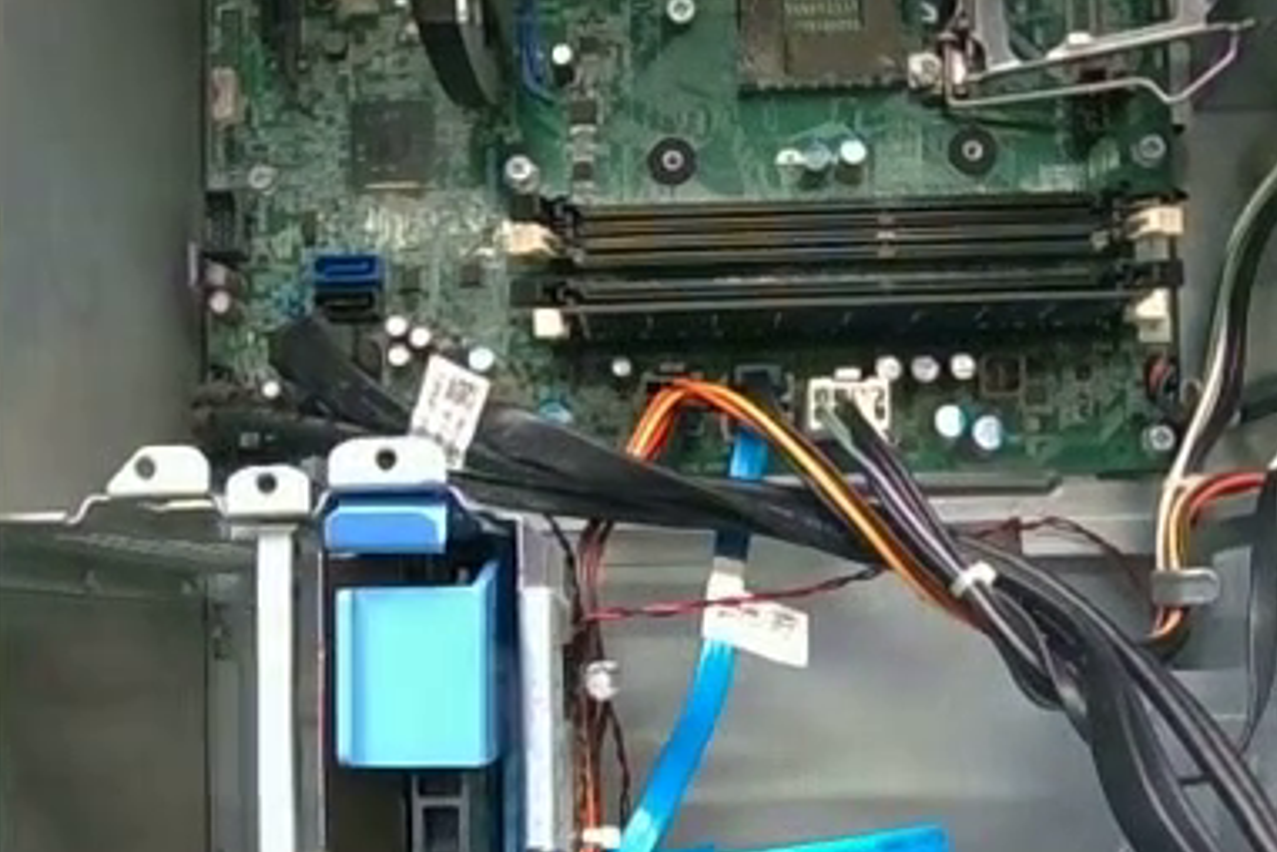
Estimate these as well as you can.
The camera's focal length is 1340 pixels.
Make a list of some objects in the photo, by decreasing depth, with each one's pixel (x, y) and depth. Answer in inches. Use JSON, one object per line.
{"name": "black cable bundle", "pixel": [521, 461], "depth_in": 10.5}
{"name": "silver metal bracket", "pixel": [152, 471], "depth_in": 7.8}
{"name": "silver metal bracket", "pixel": [367, 464], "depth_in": 7.6}
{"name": "blue plastic latch", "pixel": [413, 665], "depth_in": 7.6}
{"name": "blue plastic latch", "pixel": [353, 524], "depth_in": 7.5}

